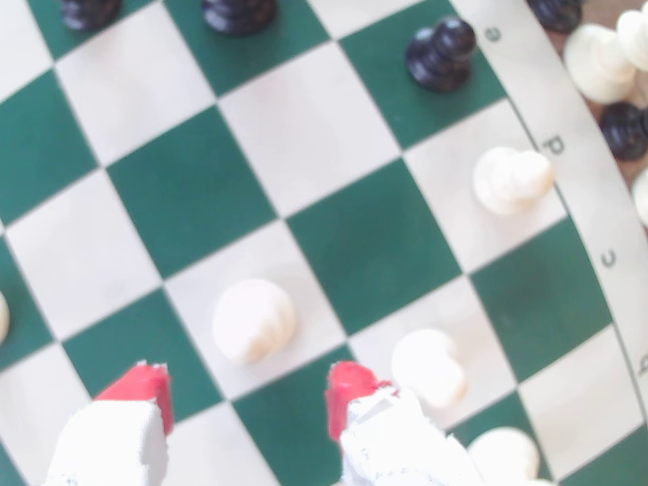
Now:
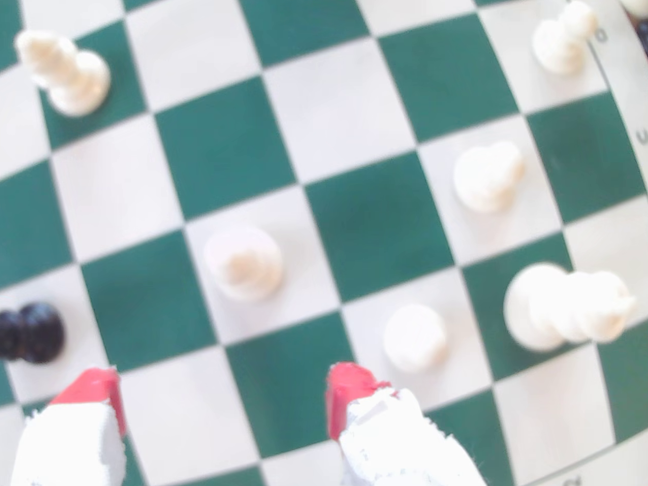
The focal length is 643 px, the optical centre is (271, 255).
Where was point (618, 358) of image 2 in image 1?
out of view
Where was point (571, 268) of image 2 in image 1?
[527, 423]
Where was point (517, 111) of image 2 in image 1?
[458, 272]
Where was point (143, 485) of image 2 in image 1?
out of view
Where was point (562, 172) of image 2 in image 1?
[514, 328]
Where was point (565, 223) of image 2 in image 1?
[519, 381]
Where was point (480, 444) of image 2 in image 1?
out of view
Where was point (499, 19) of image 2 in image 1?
[429, 157]
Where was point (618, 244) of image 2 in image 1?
[579, 385]
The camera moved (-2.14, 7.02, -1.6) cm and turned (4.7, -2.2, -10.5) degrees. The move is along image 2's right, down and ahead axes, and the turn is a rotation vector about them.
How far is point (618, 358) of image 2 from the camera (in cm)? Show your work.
Match in image 1: out of view, so can't triangulate
Depth by eye ≈ 16.8 cm
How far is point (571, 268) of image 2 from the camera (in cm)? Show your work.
Match in image 1: (527, 423)
Lens distortion: too large to triangulate
Depth by eye ≈ 17.1 cm
